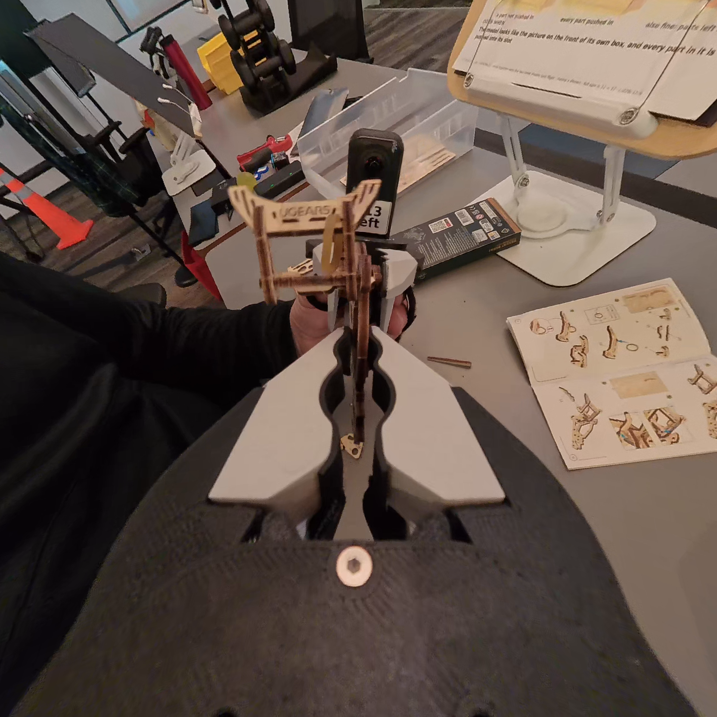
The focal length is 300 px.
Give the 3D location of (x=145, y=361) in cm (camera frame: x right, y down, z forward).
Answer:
(-23.8, 0.4, 33.6)

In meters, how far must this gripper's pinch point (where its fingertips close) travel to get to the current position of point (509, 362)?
0.266

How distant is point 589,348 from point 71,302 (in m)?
0.525

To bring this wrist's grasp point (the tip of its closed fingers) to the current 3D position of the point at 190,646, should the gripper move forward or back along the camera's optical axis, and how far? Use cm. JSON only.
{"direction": "back", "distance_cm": 11.1}

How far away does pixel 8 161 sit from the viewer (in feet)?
9.425

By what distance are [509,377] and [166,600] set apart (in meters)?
0.359

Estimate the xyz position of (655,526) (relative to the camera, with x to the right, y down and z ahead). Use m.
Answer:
(0.242, 0.137, 0.245)

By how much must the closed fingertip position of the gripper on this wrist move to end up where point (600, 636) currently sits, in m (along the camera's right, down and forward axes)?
(0.036, 0.056, -0.108)

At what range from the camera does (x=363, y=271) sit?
12.0 cm

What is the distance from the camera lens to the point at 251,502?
6.3 centimetres

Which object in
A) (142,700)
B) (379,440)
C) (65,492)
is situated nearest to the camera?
(142,700)

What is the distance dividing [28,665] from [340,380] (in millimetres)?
263

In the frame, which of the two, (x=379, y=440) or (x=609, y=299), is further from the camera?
(x=609, y=299)

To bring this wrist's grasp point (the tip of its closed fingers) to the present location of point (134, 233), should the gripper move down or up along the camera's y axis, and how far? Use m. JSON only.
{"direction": "up", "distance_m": 1.048}

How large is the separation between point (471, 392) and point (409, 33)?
4191mm

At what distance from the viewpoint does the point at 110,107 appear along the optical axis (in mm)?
3125

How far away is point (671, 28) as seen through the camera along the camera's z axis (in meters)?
0.232

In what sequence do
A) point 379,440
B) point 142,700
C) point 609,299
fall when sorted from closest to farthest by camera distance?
point 142,700, point 379,440, point 609,299

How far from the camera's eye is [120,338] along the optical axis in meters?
0.319

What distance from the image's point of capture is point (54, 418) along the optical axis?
230mm

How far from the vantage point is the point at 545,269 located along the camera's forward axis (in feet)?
1.299

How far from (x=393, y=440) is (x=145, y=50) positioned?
2.596 metres

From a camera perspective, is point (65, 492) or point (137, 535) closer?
point (137, 535)

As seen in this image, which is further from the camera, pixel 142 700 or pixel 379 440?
pixel 379 440

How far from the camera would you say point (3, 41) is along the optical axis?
6.903ft

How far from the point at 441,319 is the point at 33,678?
0.451 meters

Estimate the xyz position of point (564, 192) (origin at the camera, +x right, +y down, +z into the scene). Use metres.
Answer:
(0.308, -0.248, 0.451)
